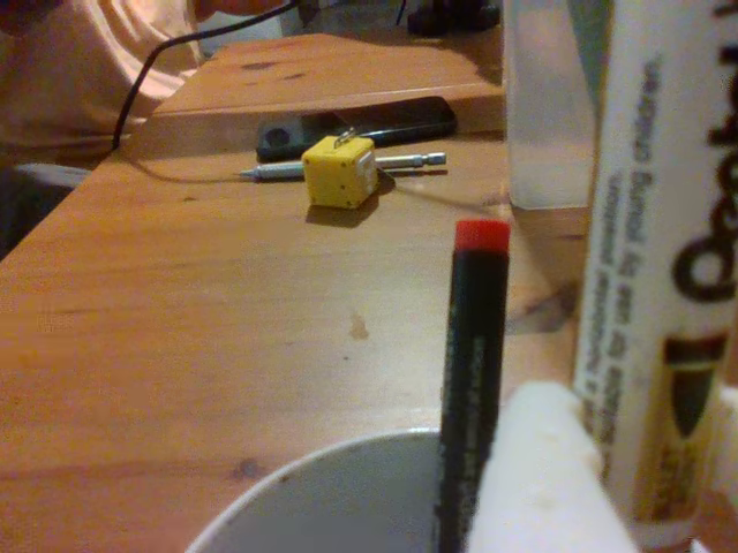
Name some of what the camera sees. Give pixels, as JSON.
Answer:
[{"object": "red-tipped black pen", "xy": [472, 369]}]

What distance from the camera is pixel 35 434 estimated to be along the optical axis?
0.14 meters
